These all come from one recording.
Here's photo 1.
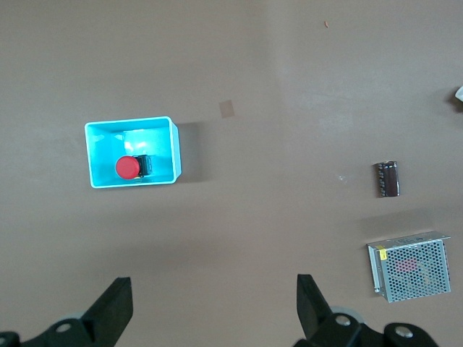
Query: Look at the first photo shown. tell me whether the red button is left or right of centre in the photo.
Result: left
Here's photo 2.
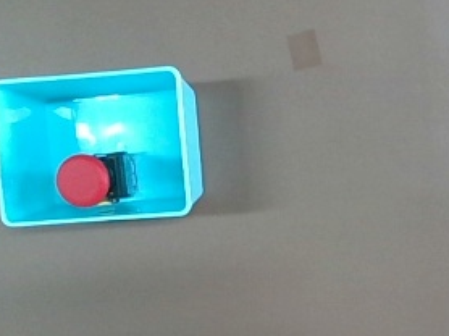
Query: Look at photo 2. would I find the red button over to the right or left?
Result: left
